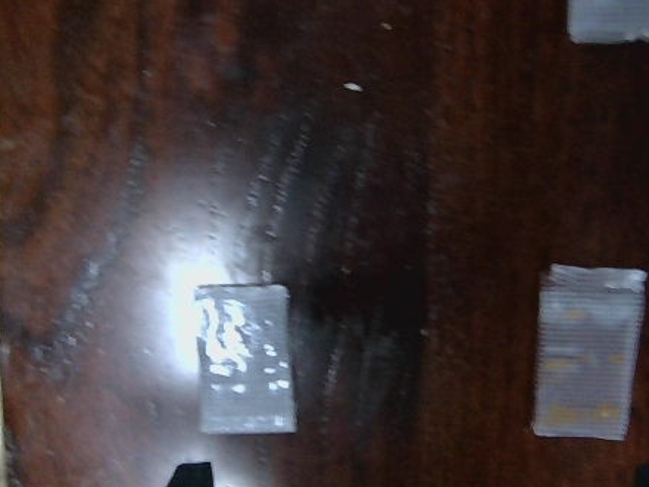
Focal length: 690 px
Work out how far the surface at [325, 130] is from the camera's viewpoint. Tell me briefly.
Somewhere near 233 mm.
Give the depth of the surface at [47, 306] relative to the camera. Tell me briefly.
245 mm from the camera.
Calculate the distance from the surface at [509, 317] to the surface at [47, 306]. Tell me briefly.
Roughly 161 mm in a straight line.
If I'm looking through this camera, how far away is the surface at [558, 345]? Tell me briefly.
Estimated at 235 mm.
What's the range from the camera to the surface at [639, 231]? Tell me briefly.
Around 229 mm.
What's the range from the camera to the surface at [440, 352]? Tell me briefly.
Looks like 239 mm.
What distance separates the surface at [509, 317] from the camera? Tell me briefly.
236 mm.
